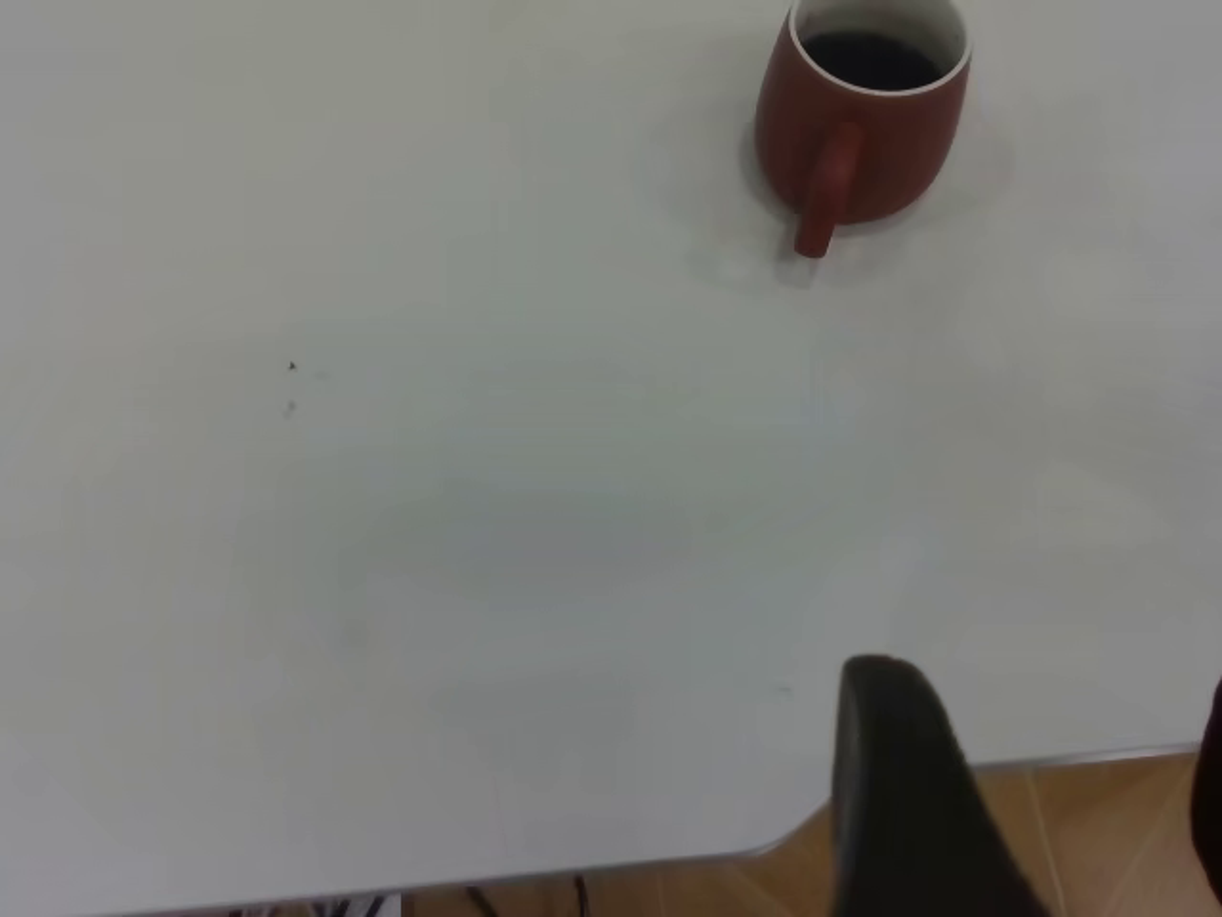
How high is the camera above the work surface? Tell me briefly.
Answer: It's 476 millimeters up.
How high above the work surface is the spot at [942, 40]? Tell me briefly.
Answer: Its height is 69 millimeters.
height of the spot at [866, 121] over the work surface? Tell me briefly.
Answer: Its height is 79 millimeters.
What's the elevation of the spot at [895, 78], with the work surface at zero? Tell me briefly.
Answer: It's 49 millimeters up.
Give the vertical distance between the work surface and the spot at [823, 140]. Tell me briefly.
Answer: It's 63 millimeters up.
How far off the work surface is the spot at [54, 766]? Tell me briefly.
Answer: Its height is 0 millimeters.
